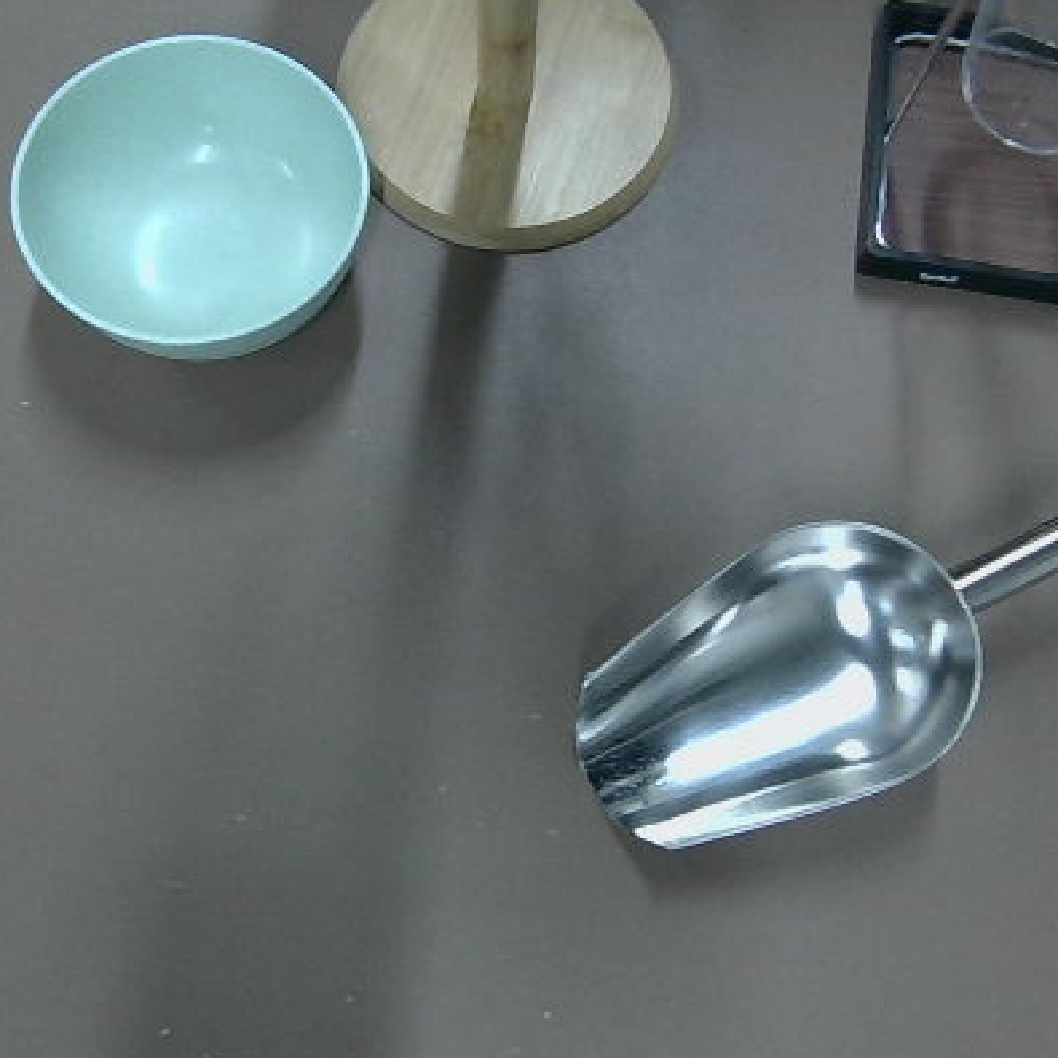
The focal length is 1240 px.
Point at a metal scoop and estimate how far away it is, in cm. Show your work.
Pixel: (815, 676)
Endpoints: (852, 524), (926, 771)
Span in the image = √((926 − 852)² + (771 − 524)²) = 258 px
Real span ≈ 9.1 cm
Distance = focal length × real span ÷ span in the image = 1240 × 9.1 ÷ 258 = 43.7 cm
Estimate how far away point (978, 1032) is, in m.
0.442
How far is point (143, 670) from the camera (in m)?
0.469
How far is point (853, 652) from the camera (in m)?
0.456
